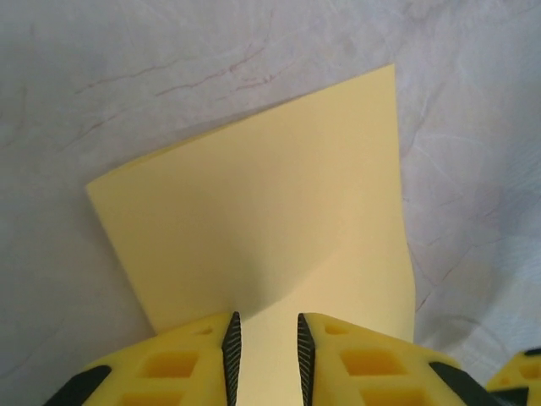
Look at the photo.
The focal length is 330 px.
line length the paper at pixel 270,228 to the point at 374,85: 0.056 m
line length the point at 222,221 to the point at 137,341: 0.035 m
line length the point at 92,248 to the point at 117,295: 0.013 m
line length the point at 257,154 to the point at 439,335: 0.163 m
